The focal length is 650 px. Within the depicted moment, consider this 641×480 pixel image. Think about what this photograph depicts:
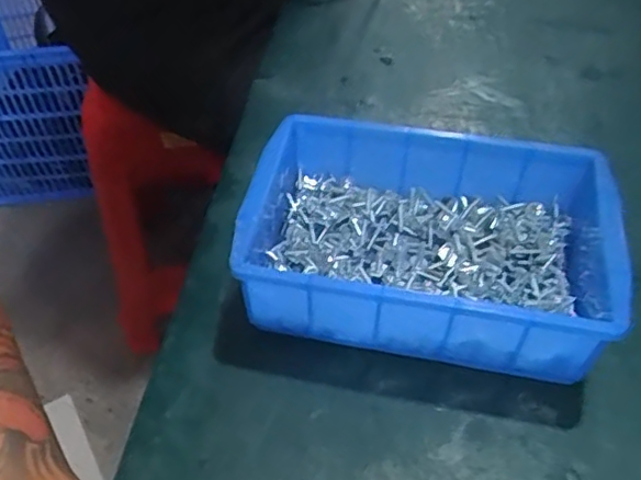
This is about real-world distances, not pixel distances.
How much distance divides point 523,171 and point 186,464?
256 millimetres

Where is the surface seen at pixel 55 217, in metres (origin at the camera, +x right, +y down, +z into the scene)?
(-0.473, -0.040, 1.145)

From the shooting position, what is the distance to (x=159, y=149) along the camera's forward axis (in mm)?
924

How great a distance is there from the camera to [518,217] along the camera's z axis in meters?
0.409

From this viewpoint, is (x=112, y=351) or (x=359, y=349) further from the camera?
(x=112, y=351)

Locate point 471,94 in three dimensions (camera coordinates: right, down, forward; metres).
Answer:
(0.119, -0.115, 0.525)

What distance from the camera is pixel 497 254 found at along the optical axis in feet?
1.314

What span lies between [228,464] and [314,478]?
0.142 ft

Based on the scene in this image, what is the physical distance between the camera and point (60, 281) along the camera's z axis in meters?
1.170

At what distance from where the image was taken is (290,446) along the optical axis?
33.1 cm

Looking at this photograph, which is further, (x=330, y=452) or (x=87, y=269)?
(x=87, y=269)

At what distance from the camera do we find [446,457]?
1.068ft

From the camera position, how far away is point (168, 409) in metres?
0.340

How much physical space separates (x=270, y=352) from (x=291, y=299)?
0.043m

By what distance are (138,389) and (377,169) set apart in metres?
0.891

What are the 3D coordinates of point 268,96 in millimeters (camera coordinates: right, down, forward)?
(-43, -117, 532)

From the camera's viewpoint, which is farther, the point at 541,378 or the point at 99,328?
the point at 99,328

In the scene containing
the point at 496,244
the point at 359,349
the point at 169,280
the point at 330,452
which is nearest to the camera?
the point at 330,452

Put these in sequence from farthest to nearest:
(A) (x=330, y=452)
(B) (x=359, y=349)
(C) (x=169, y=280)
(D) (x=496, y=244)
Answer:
(C) (x=169, y=280) → (D) (x=496, y=244) → (B) (x=359, y=349) → (A) (x=330, y=452)

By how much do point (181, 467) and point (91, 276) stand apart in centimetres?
90.2

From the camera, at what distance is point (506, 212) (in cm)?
41.0

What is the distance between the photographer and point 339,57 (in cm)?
56.0

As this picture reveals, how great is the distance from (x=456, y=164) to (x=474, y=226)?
0.040 metres
